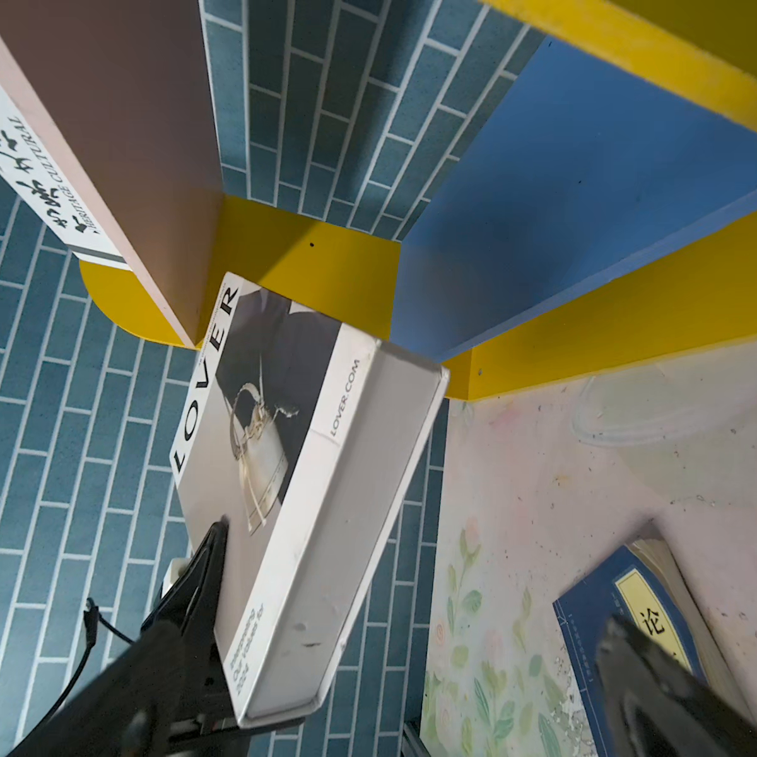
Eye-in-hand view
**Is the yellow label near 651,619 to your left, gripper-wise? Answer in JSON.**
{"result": false}

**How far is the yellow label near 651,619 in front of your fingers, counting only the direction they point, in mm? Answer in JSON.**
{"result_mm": 141}

